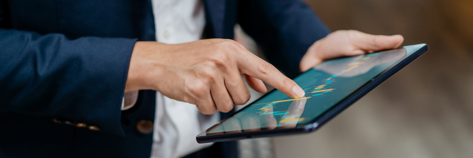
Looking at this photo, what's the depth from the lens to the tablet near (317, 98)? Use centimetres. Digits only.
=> 33.2
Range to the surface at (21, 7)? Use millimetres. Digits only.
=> 421
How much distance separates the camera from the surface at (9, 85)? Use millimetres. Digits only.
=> 375
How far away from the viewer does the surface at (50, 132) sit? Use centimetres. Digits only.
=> 46.6
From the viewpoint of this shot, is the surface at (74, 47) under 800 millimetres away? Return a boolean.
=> True
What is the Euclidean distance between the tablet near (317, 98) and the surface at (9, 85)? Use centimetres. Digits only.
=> 35.0
